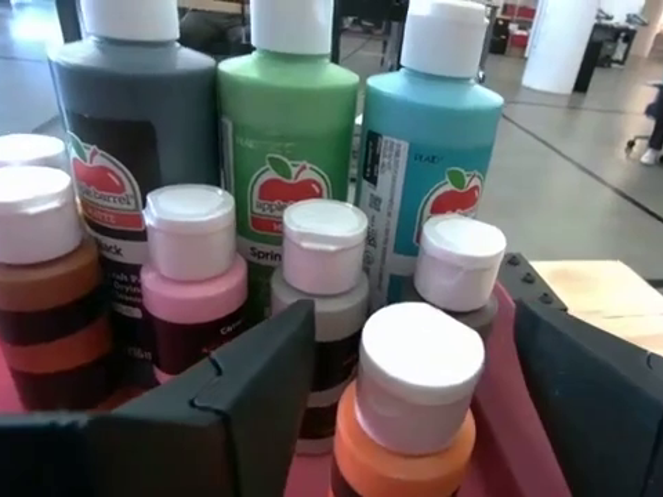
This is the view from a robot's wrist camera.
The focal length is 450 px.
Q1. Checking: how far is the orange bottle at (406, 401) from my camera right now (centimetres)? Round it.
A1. 9

